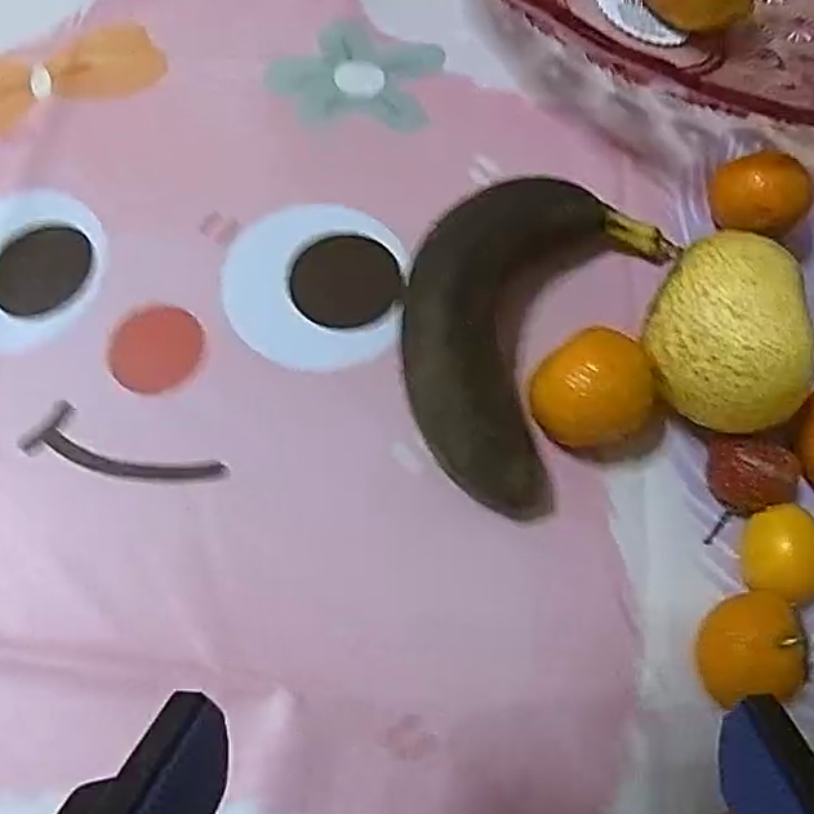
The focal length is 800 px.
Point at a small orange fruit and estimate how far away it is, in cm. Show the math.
Location: (594, 391)
Opposite edges: (544, 430), (645, 352)
Size in pixels = √((645 − 544)² + (430 − 352)²) = 128 px
True size ≈ 4.0 cm
Depth = focal length × true size / size in pixels = 800 × 4.0 / 128 = 25.0 cm
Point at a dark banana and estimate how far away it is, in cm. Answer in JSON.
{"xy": [515, 228], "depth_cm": 25.9}
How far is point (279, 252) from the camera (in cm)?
26.7
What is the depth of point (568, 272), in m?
0.290
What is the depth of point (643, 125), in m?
0.324
